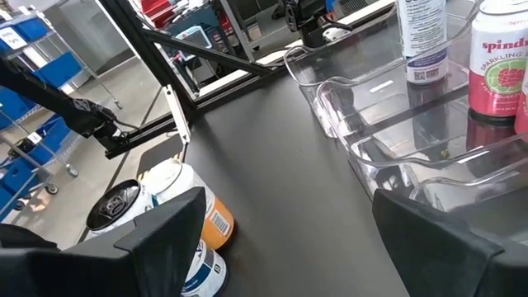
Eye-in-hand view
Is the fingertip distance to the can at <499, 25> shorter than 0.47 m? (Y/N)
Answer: Y
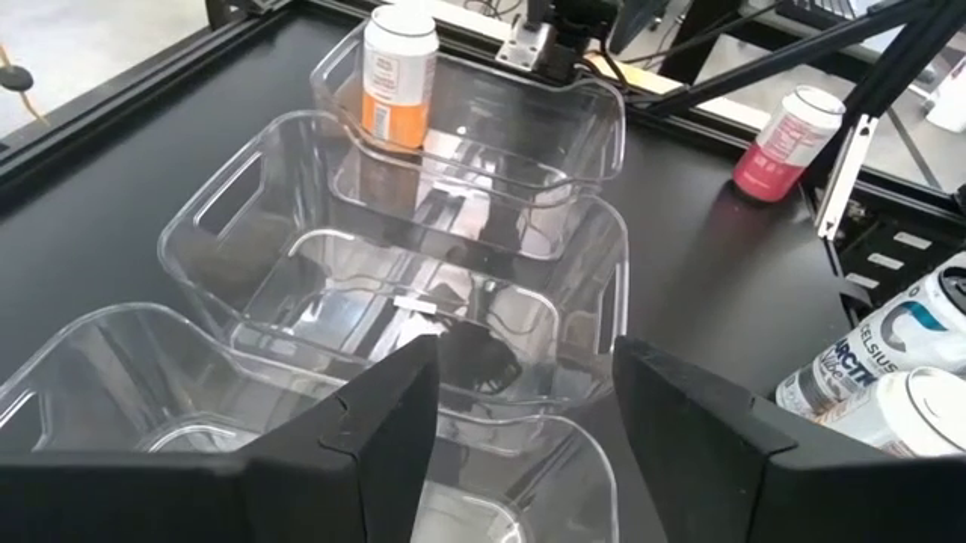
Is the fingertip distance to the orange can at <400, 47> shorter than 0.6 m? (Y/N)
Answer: Y
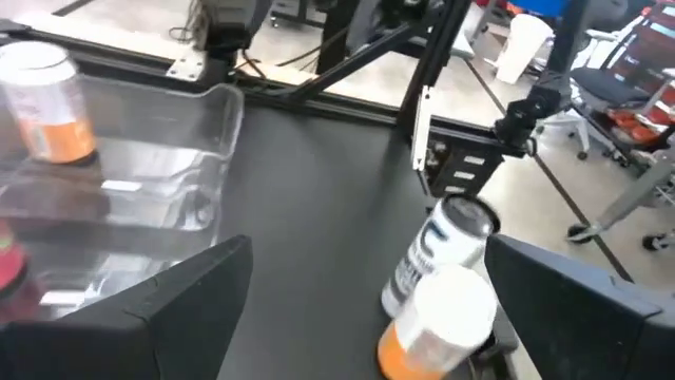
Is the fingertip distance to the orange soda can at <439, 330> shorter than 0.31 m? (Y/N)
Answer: Y
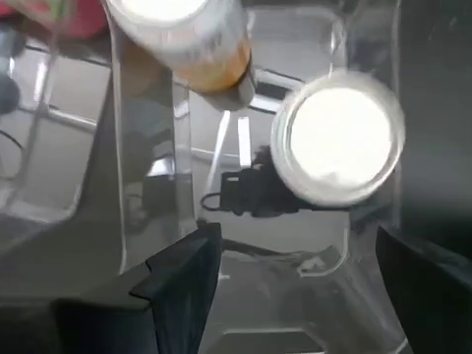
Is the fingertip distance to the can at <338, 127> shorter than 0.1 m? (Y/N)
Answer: Y
